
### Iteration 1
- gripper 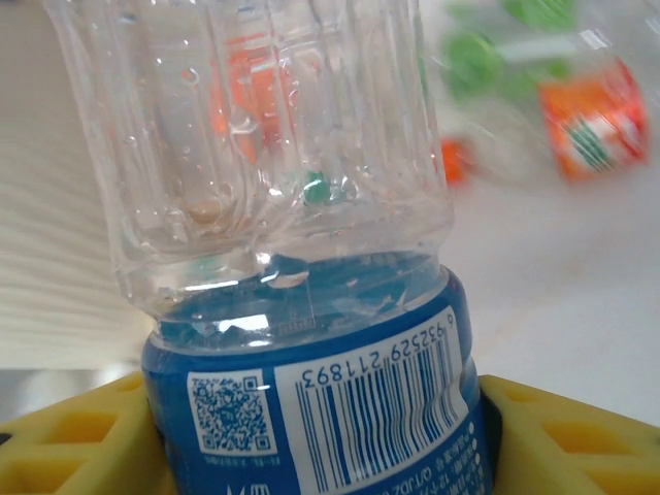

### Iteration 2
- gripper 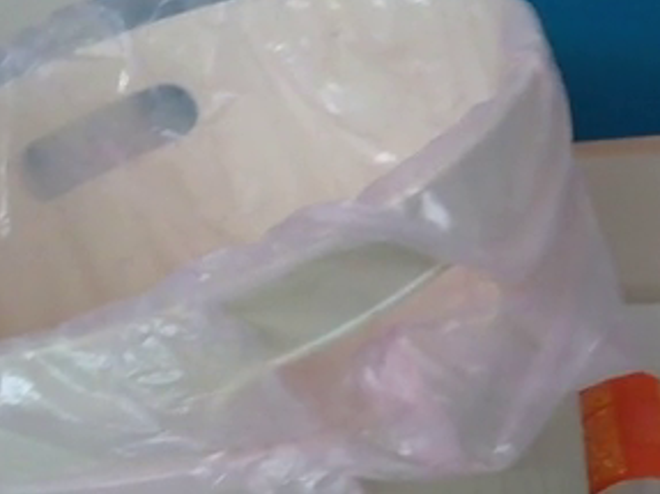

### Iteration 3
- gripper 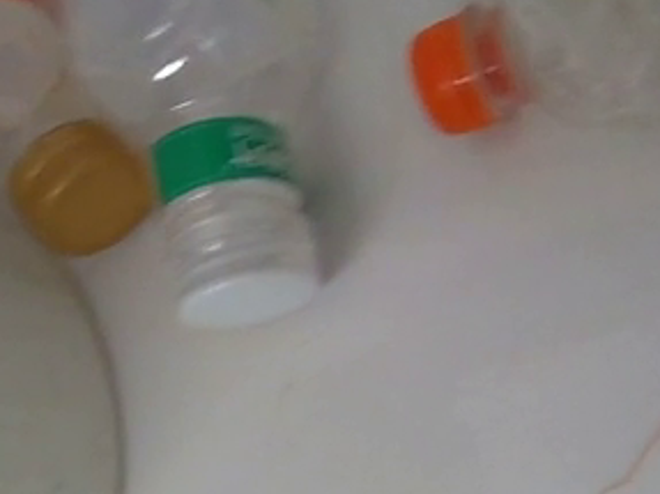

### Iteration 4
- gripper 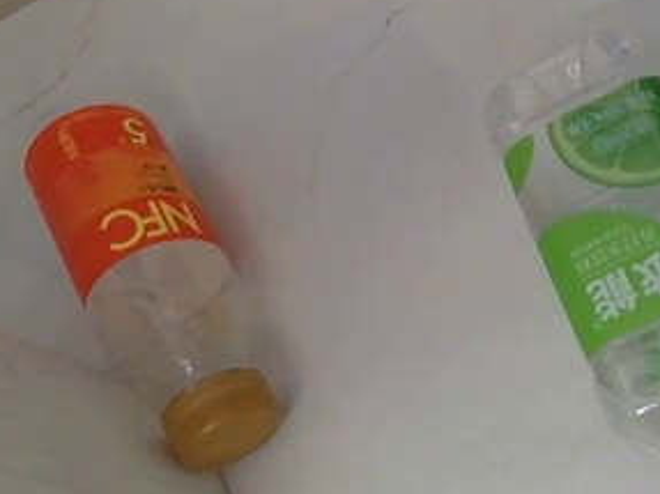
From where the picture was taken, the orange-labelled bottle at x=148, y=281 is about 33.9cm away.
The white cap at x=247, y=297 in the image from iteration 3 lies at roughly 24.3cm from the camera.
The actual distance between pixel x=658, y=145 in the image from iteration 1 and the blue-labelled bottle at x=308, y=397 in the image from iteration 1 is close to 28.2cm.
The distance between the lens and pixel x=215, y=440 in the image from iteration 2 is 21.2cm.
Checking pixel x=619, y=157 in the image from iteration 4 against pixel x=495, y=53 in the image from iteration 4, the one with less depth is pixel x=619, y=157 in the image from iteration 4.
